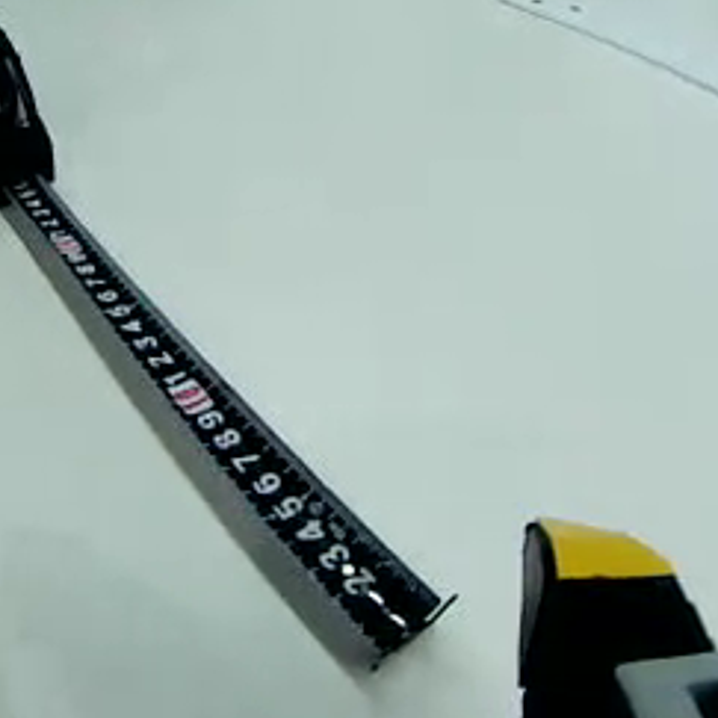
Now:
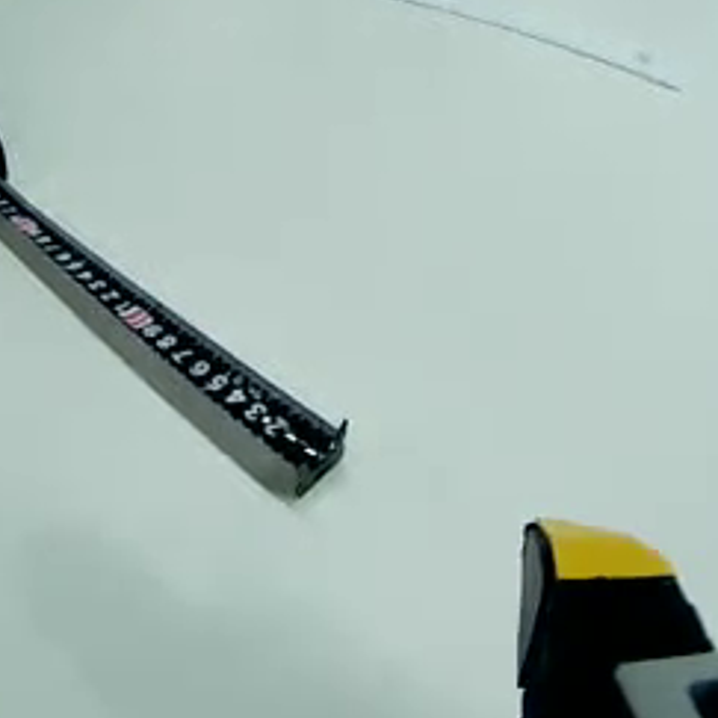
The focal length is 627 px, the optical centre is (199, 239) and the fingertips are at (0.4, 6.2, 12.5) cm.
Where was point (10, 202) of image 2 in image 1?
[52, 212]
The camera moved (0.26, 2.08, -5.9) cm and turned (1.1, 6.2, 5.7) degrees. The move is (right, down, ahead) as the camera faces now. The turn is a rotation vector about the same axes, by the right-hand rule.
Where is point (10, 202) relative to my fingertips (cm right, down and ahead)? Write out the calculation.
Match in image 1: (52, 212)
Lens distortion: small
Without the rotation = (52, 212) rotated by (-1.1, -6.2, -5.7) degrees = (-23, 242)
Disparity in y = 242 − 202 = 40 px
Pixels from centre = 242 − 239 = 3 px
Depth = (focal length × move down − pixels from centre × move ahead) / disparity = (627 × 2.08 − 3 × (-5.9)) / 40 = (1304.16 − (-17.7)) / 40 = 1321.86 / 40 = 33.0 cm
Right of the camera ≈ -10.3 cm
Down from the camera ≈ -2.0 cm
From the fingertips = (right, down, depth) − fingertips = (-10.3, -2.0, 33.0) − (0.4, 6.2, 12.5) = (-10.7, -8.2, 20.5) cm
Would closing now pinch that exact spot? no
